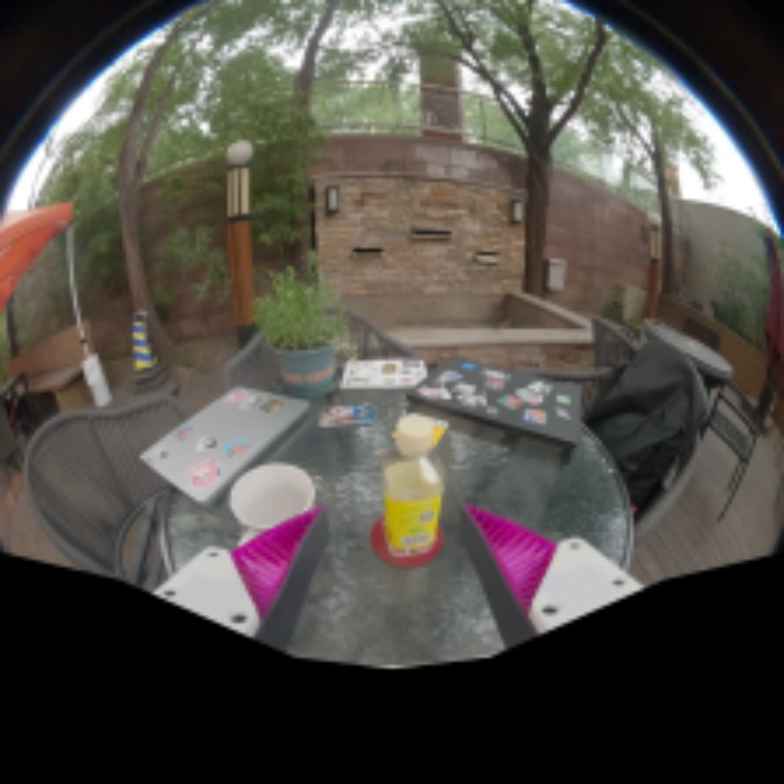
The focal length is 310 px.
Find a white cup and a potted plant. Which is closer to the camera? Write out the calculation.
White cup: at (264, 495), depth ≈ 31.3 cm
Potted plant: at (302, 323), depth ≈ 59.1 cm
Compare the depths: 31.3 < 59.1
Closer to the camera: white cup
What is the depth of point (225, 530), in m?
0.33
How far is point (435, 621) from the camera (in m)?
0.24
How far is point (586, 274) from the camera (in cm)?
354.3
